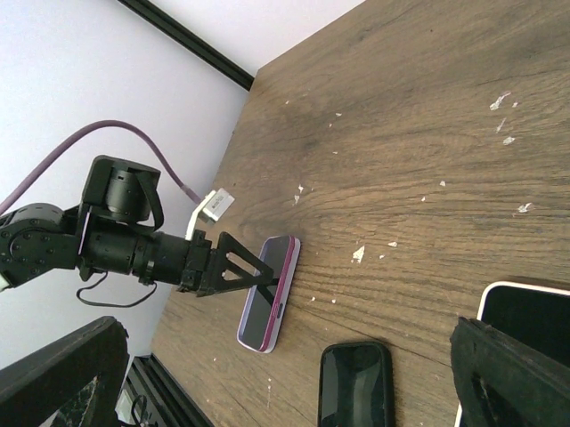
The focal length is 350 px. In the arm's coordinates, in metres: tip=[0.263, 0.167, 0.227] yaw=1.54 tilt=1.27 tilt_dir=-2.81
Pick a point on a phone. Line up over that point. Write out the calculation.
Phone: at (354, 384)
Where the gripper would land: (559, 420)
Gap right in the image: about -0.140 m
Gap up in the image: about 0.039 m
Image right, in the arm's axes = (cos(yaw), sin(yaw)) = (cos(1.54), sin(1.54)) = (0.031, 1.000)
Image up, in the arm's axes = (-sin(yaw), cos(yaw)) = (-1.000, 0.031)
Move = gap right * image right + gap up * image up = -0.140 * (0.031, 1.000) + 0.039 * (-1.000, 0.031) = (-0.043, -0.139) m
Goal = tip + move = (0.263, 0.167) + (-0.043, -0.139) = (0.220, 0.028) m
Distance to move = sqrt((-0.043)^2 + (-0.139)^2) = 0.145 m
Already lined up (within 0.02 m)? 0.145 >= 0.02, so no
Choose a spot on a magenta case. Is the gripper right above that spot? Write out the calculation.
Magenta case: at (286, 277)
Where the gripper would land: (559, 420)
Gap right in the image: about -0.230 m
Gap up in the image: about 0.178 m
Image right, in the arm's axes = (cos(yaw), sin(yaw)) = (cos(1.54), sin(1.54)) = (0.031, 1.000)
Image up, in the arm's axes = (-sin(yaw), cos(yaw)) = (-1.000, 0.031)
Move = gap right * image right + gap up * image up = -0.230 * (0.031, 1.000) + 0.178 * (-1.000, 0.031) = (-0.185, -0.224) m
Goal = tip + move = (0.263, 0.167) + (-0.185, -0.224) = (0.078, -0.057) m
Distance to move = sqrt((-0.185)^2 + (-0.224)^2) = 0.291 m
Lined up (within 0.02 m)? 0.291 >= 0.02, so no
